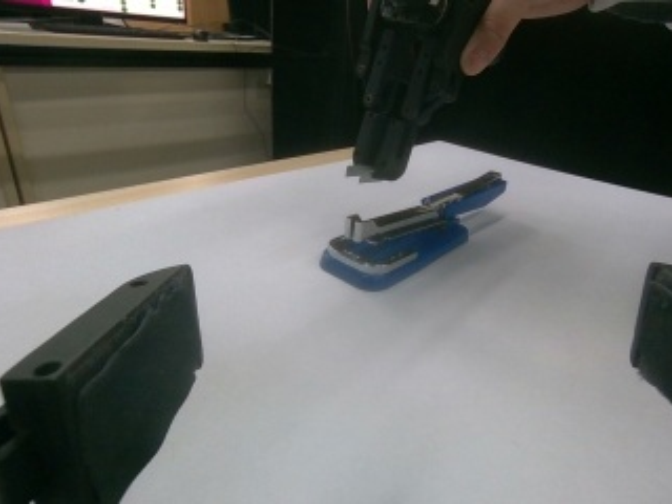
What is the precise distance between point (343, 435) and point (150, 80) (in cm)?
171.2

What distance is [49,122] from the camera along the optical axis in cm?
149.4

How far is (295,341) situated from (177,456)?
3.38 inches

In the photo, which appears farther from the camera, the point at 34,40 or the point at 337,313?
the point at 34,40

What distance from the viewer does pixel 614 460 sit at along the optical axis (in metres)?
0.190

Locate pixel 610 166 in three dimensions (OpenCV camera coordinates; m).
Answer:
(0.459, -0.143, 0.730)

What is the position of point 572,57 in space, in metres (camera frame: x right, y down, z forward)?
(0.394, -0.324, 0.730)

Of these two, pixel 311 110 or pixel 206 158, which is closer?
pixel 311 110

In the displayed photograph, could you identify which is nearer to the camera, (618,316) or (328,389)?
(328,389)

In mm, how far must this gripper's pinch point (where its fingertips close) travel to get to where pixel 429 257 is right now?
232

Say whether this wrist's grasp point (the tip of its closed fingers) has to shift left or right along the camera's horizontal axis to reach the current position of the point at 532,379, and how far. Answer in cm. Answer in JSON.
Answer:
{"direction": "right", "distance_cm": 8.7}

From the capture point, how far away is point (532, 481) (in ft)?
0.587

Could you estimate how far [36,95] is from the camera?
1.448 m

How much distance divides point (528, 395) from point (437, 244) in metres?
0.152

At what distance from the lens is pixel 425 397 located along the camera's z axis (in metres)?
0.218

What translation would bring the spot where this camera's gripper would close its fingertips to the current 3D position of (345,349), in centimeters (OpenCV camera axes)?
(-1.2, 4.6, 13.6)

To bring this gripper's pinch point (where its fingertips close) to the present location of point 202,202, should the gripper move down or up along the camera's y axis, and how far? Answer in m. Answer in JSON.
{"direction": "up", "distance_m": 0.052}

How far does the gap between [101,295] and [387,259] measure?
179 mm

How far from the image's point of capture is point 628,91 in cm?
68.8

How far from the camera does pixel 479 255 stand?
366 millimetres

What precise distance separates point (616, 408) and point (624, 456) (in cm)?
3.1

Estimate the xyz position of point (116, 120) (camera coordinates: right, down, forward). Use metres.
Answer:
(-0.747, -0.449, 1.607)

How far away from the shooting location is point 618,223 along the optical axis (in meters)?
0.458

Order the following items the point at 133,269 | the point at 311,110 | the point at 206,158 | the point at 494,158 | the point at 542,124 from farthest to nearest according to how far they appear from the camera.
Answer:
the point at 206,158
the point at 311,110
the point at 542,124
the point at 494,158
the point at 133,269

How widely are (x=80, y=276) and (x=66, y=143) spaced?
147.8 centimetres

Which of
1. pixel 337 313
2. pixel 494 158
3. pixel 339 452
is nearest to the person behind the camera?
pixel 339 452

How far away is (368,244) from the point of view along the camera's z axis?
318mm
